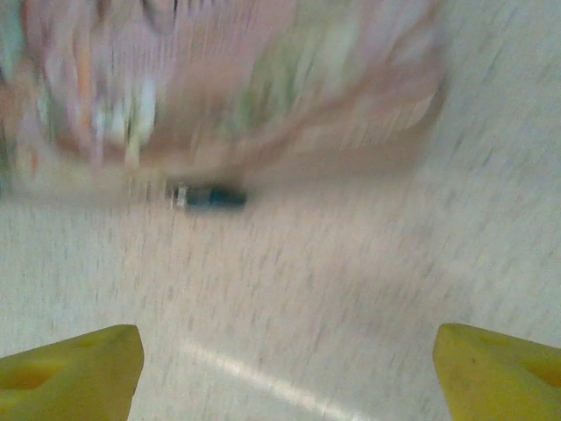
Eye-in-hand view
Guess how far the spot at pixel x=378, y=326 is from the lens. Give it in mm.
184 mm
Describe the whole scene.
The view looks down on a pale, speckled surface, with motion blur over much of the picture. A pinkish item with a mixed-colour pattern fills the upper left, and a small dark object lies at its lower edge. Two yellow gripper fingers show at the bottom left and bottom right.
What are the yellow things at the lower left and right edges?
The gripper's fingers
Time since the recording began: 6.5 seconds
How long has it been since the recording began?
It has been 6.5 seconds since the recording began.
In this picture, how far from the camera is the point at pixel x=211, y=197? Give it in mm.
190 mm
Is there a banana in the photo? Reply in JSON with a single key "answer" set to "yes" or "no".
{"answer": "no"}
